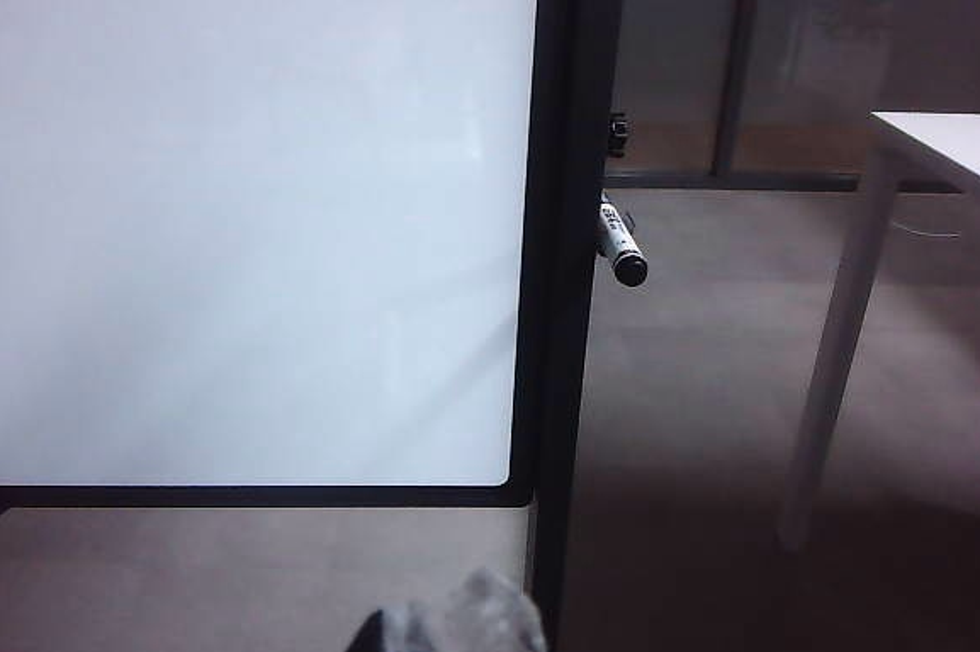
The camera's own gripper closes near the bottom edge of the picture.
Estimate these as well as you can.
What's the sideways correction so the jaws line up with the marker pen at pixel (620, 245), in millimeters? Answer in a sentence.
The left/right displacement of the marker pen at pixel (620, 245) relative to the tool tip is 79 mm to the right.
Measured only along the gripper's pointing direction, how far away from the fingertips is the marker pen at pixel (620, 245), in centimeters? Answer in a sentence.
Ignoring sideways offset, the marker pen at pixel (620, 245) is ahead of the fingertips along the gripper's axis by 28.7 cm.
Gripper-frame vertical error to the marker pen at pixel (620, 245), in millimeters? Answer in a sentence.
For the arm to point straight at the marker pen at pixel (620, 245), its up/down shift in the end effector's frame is 87 mm down.
